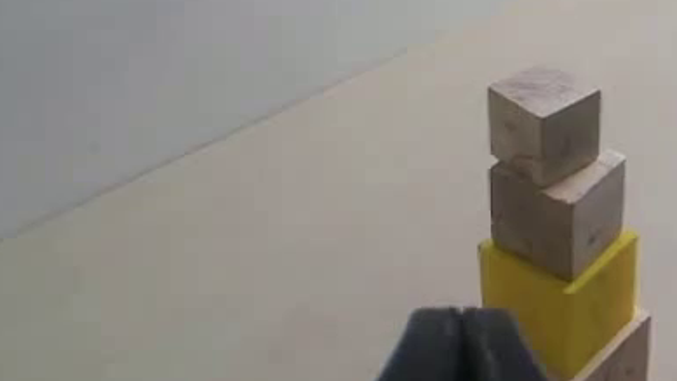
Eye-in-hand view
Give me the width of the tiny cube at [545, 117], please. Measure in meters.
about 0.052m

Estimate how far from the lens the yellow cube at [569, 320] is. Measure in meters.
about 0.422m

